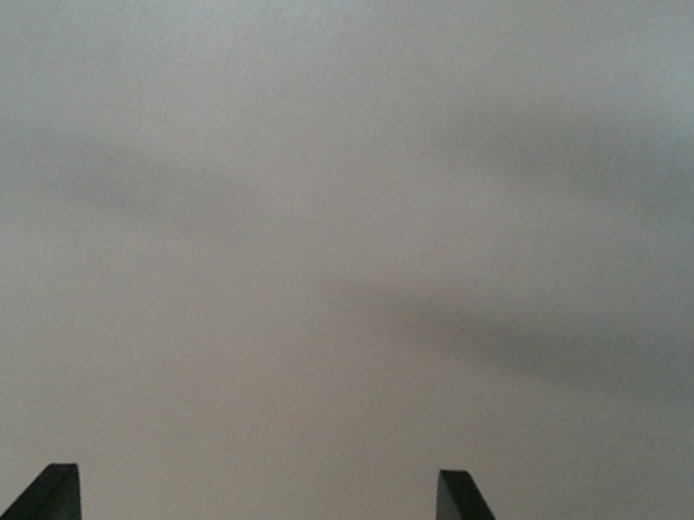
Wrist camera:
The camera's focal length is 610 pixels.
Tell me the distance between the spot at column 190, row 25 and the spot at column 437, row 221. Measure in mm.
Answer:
170
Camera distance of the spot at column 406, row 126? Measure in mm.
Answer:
325
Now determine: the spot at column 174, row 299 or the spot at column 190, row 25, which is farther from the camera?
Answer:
spot at column 174, row 299
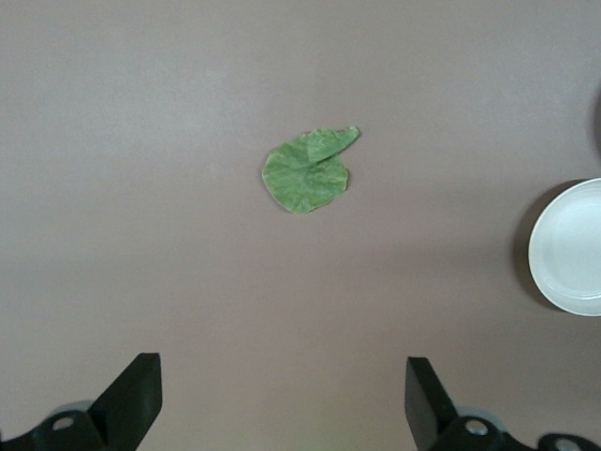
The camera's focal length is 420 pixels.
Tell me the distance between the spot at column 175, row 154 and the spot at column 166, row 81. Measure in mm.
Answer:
100
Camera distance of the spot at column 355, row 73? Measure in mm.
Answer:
561
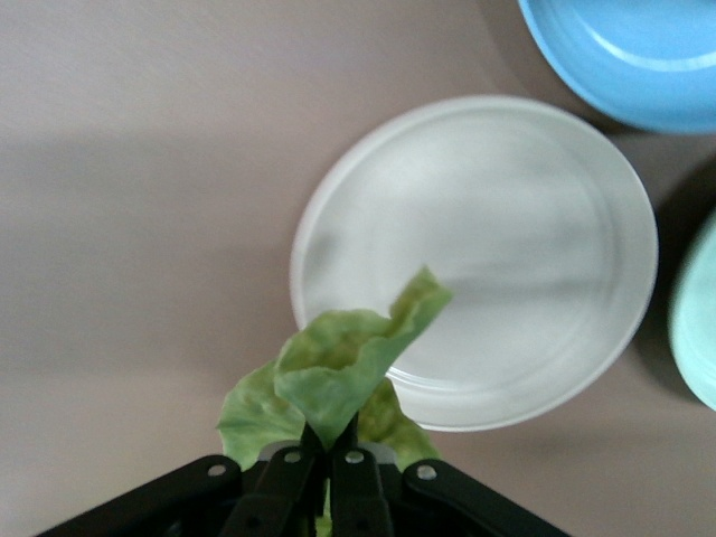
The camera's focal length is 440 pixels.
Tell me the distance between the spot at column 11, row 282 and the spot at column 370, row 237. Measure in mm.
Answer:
223
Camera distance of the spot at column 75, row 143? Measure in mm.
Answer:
233
